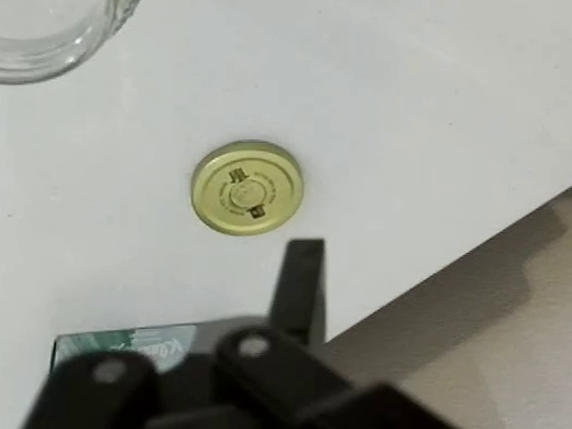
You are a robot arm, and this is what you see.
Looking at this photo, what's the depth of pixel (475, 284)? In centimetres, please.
80.6 cm.
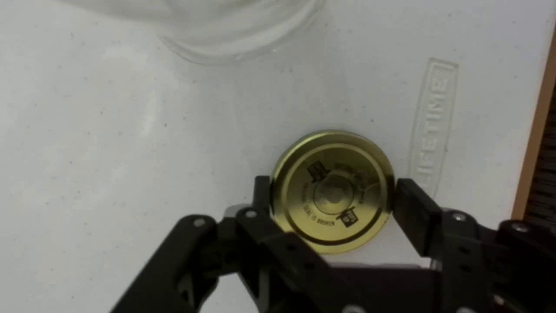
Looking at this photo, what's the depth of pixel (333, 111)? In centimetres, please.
16.8 cm.
